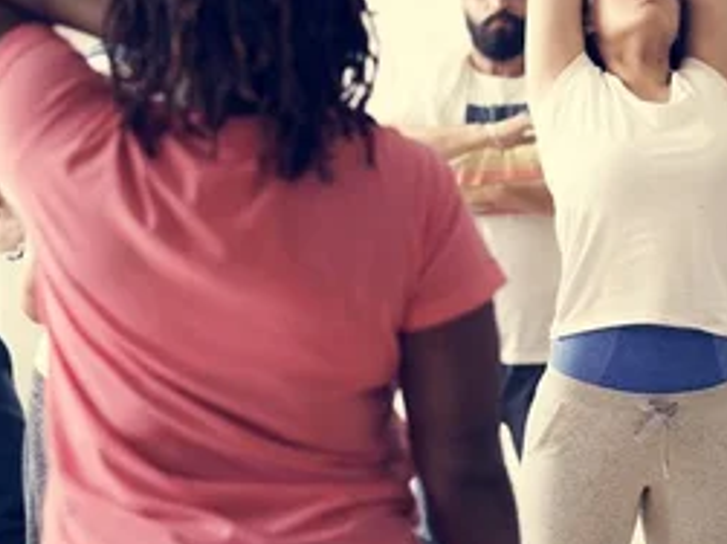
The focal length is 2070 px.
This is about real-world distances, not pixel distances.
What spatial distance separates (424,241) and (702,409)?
1.47m

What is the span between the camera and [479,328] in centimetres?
193

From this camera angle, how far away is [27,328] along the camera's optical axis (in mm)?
5310

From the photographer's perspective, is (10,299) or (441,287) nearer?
(441,287)

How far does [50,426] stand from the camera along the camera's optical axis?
1.94 metres

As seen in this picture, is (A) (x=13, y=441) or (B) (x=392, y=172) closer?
(B) (x=392, y=172)

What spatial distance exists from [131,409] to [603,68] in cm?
180

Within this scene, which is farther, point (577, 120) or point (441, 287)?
point (577, 120)

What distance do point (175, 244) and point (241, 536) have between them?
10.2 inches

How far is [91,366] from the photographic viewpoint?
6.20ft

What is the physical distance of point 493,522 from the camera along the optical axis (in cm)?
196

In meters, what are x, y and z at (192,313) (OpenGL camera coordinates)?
(-0.15, -0.04, -1.83)

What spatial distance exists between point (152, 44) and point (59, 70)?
0.10 metres

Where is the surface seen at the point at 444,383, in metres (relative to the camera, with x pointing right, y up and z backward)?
(0.08, -0.10, -1.92)

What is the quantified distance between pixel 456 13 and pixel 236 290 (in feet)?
11.0

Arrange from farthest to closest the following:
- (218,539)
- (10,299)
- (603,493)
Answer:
(10,299) → (603,493) → (218,539)

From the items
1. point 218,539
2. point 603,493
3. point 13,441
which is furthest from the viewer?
point 13,441

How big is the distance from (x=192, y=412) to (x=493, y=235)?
251 cm

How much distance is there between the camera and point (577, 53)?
11.2ft

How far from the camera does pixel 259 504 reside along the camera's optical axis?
182 centimetres

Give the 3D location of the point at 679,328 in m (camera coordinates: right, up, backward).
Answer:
(0.50, -0.09, -3.26)

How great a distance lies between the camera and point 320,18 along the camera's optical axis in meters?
1.89

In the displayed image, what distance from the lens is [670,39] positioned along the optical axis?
11.4 feet
